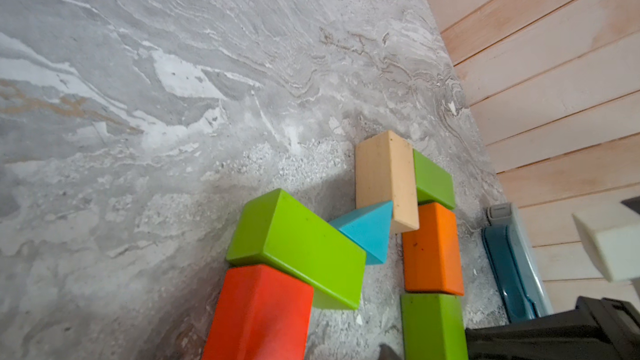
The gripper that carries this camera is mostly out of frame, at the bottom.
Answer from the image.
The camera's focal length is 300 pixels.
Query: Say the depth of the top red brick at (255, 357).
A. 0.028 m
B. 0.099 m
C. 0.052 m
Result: B.
